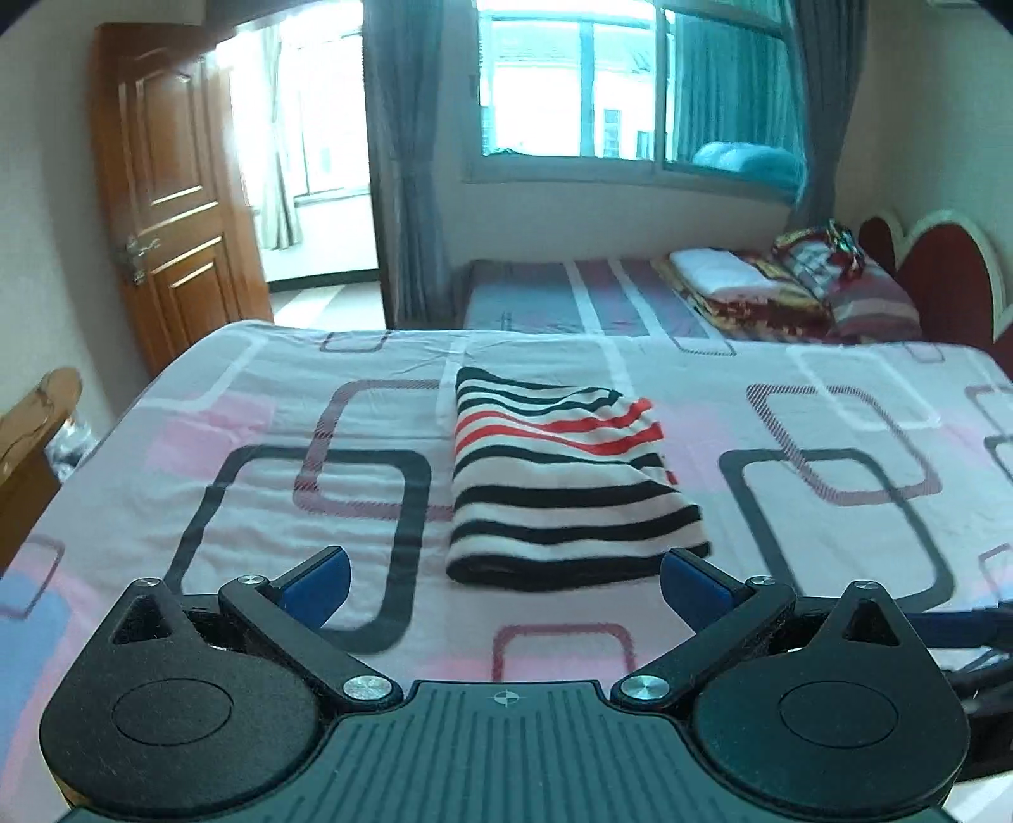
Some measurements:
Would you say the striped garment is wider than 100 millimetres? yep
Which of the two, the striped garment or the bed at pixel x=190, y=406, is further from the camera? the bed
